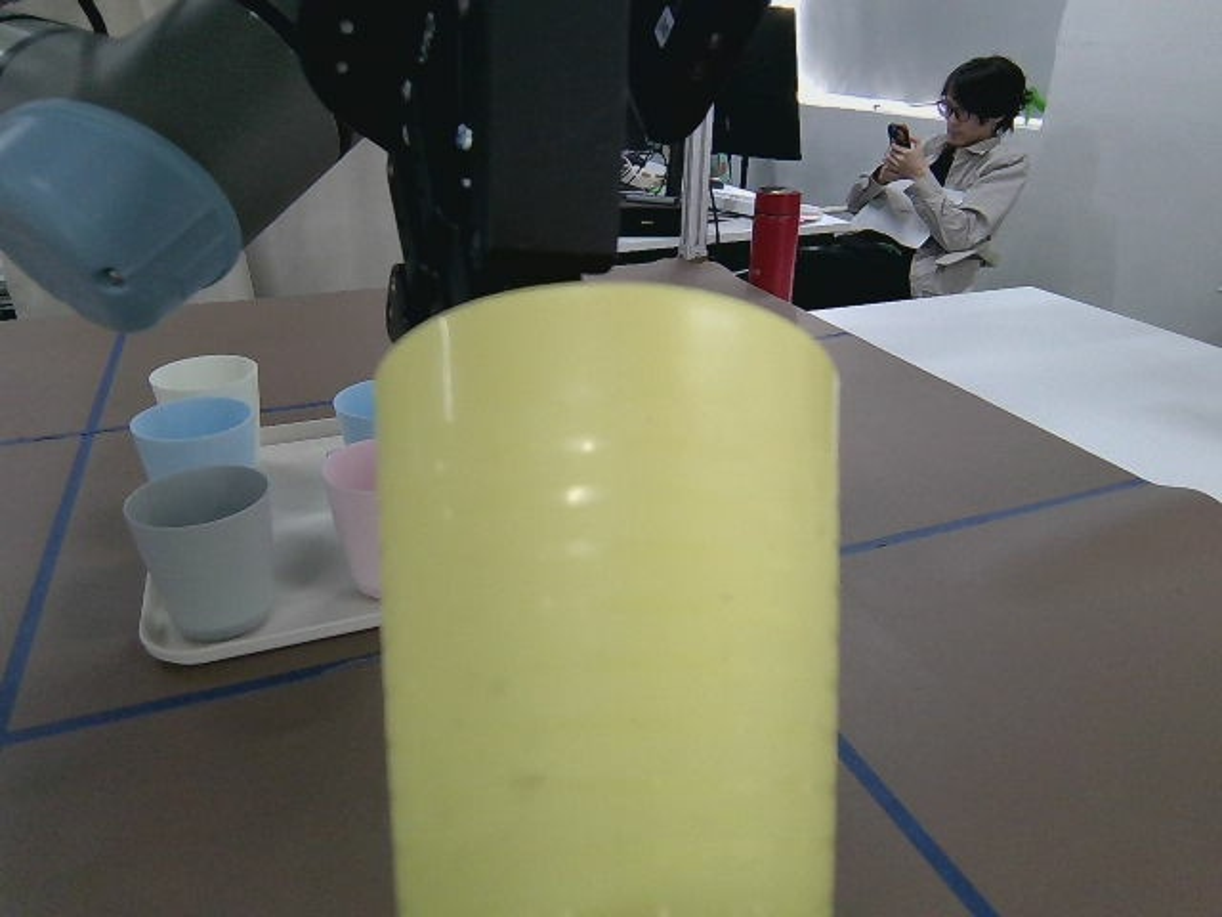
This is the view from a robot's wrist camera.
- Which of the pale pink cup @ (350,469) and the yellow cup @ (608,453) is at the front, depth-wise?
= yellow cup
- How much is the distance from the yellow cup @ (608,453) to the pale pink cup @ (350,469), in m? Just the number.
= 0.452
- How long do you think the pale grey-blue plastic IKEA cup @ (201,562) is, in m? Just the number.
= 0.101
